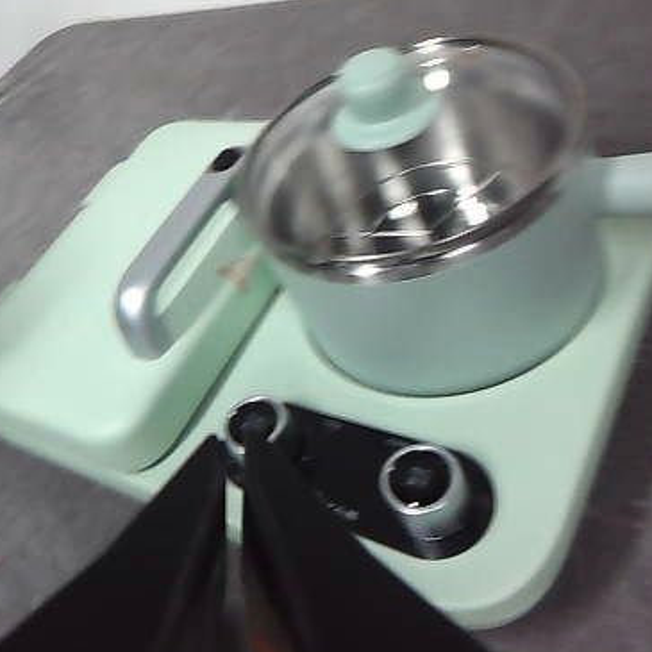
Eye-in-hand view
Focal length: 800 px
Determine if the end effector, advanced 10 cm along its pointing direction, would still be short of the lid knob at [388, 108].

yes

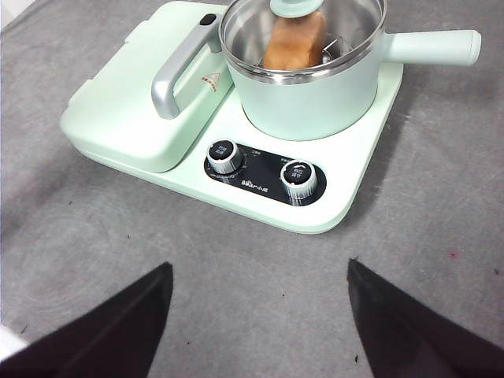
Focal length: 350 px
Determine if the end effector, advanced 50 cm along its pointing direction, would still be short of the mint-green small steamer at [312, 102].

no

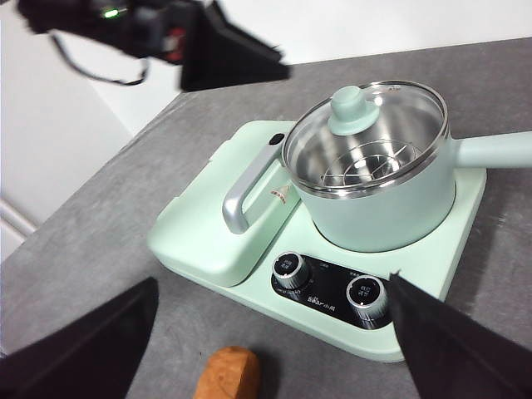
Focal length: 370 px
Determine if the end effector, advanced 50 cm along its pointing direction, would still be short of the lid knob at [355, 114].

no

